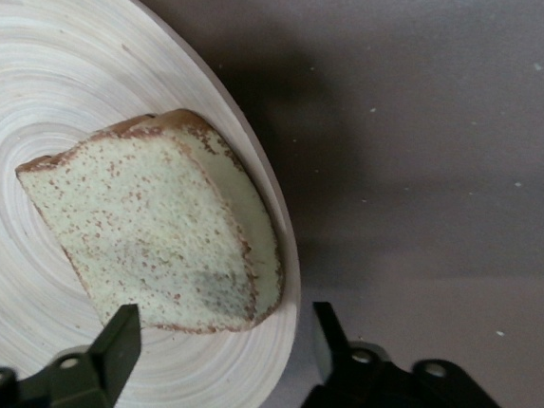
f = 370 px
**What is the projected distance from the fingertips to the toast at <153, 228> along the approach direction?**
11 mm

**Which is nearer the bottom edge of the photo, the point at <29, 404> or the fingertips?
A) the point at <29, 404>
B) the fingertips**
A)

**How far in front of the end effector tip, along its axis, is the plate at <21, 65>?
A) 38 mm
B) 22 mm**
A)

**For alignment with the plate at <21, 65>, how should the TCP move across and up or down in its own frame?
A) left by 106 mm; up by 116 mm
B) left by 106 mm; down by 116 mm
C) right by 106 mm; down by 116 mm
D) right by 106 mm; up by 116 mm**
A)

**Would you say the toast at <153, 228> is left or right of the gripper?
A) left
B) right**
A)

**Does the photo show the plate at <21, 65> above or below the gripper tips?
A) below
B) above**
B)

